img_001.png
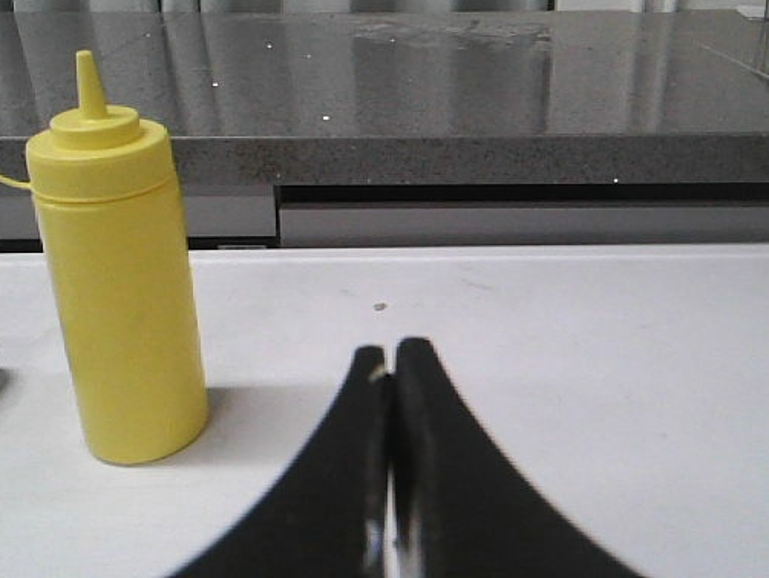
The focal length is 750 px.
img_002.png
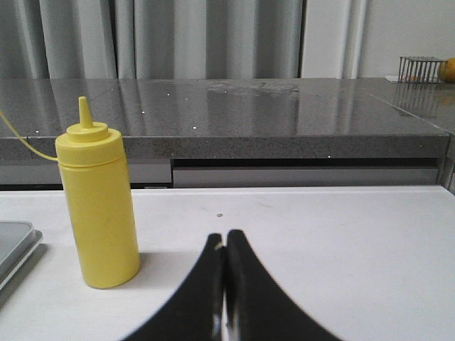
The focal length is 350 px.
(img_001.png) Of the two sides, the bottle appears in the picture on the left.
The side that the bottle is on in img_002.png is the left.
